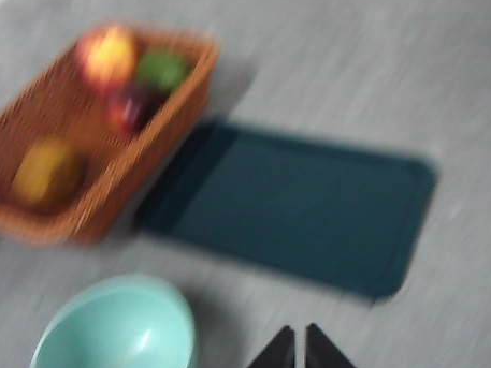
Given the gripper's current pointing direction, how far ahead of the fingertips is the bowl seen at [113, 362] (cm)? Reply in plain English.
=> The axial distance from the jaws to the bowl seen at [113, 362] is 22.8 cm.
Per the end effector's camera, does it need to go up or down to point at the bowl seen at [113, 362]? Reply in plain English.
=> In image space, the end effector points at the bowl seen at [113, 362] after moving down.
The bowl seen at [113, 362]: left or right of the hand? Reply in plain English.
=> To center on the bowl seen at [113, 362], the arm must translate left.
